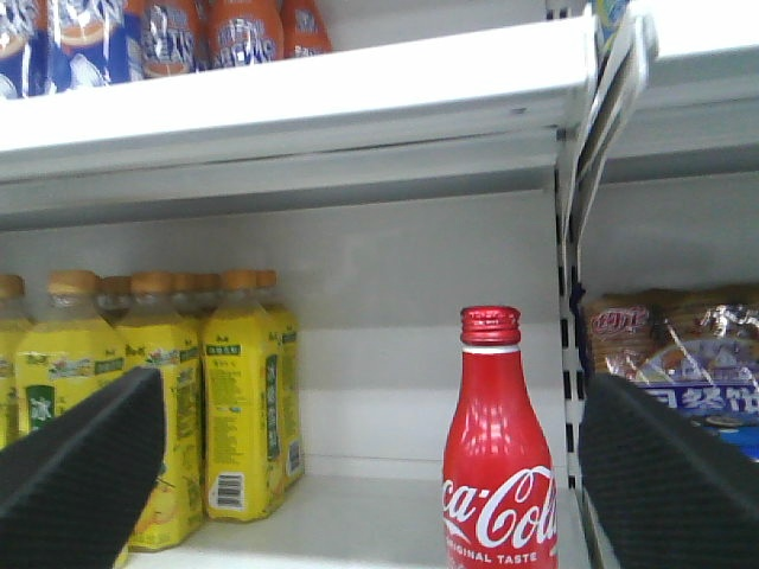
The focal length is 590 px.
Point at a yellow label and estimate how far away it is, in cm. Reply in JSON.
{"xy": [241, 343], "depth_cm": 52.3}
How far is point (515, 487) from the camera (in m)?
0.28
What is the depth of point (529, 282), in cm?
58.7
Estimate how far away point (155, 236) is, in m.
0.69
